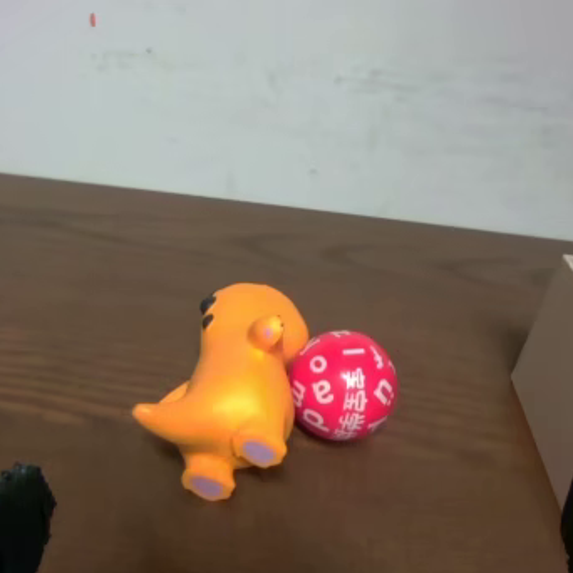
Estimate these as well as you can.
fingertips to the red numbered ball located at (344, 376) along approach axis: 17.4 cm
L/R of the red numbered ball located at (344, 376) w.r.t. gripper: right
forward TCP travel left to the orange dinosaur located at (223, 416): 13.4 cm
the orange dinosaur located at (223, 416) horizontal side vs hand: left
